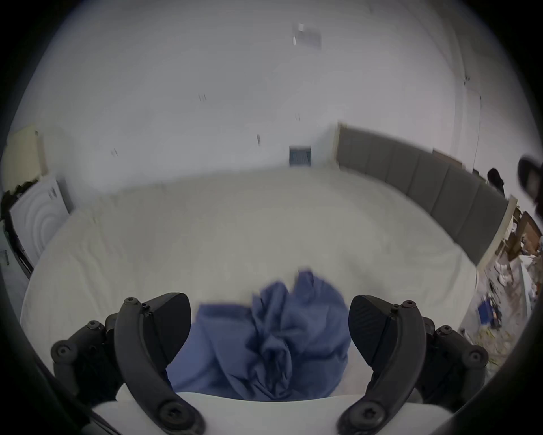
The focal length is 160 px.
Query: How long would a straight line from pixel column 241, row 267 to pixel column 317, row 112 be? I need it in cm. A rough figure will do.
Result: Around 113 centimetres.
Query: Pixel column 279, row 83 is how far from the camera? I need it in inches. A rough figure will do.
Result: Roughly 31 inches from the viewpoint.
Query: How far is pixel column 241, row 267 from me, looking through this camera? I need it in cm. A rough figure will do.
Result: Roughly 37 centimetres.
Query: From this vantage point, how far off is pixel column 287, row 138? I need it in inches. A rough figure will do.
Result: About 40 inches from the camera.
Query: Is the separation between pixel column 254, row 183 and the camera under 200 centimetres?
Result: yep
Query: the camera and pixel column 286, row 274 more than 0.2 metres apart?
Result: yep
